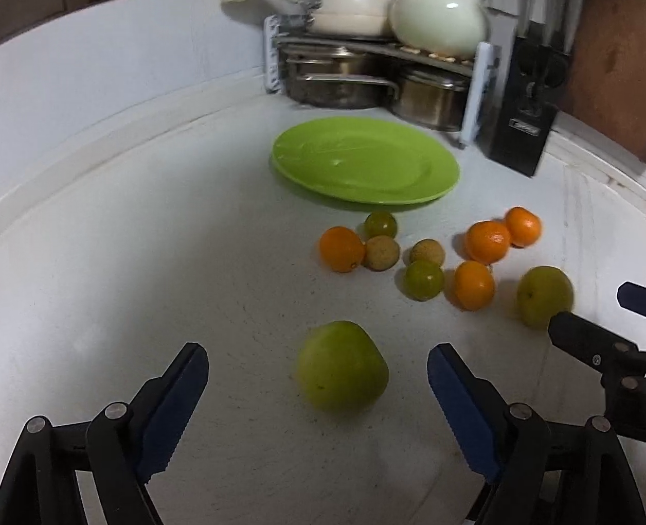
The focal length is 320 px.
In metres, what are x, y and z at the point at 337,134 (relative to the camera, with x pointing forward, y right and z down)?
(0.410, 0.020, -0.176)

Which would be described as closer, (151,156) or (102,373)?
(102,373)

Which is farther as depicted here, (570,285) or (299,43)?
(299,43)

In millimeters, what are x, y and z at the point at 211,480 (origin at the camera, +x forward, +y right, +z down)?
(134, -60, 118)

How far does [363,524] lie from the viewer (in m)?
0.121

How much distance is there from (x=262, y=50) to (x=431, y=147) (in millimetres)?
402

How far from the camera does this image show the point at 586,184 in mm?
404

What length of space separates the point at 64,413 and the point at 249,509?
0.142 m

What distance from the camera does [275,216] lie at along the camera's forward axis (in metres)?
0.289

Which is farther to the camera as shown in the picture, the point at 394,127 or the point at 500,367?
the point at 394,127

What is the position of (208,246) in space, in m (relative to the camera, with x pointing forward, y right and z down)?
(0.259, -0.098, -0.013)

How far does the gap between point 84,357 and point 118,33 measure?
0.435 metres

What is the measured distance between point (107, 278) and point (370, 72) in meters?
0.490

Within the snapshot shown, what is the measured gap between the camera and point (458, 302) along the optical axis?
0.738 ft

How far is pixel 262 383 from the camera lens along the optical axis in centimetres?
17.9

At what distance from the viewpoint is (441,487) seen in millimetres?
134

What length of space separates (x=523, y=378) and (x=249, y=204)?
28.3 cm

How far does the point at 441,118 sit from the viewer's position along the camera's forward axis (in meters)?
0.456

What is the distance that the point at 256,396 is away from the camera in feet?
0.566

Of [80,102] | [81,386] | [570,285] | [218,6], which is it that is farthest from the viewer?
[218,6]

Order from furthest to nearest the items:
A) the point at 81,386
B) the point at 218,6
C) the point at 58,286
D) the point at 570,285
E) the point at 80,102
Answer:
the point at 218,6 > the point at 80,102 > the point at 58,286 > the point at 570,285 > the point at 81,386

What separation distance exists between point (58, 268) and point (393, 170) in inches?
14.93

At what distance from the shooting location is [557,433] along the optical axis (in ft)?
0.194
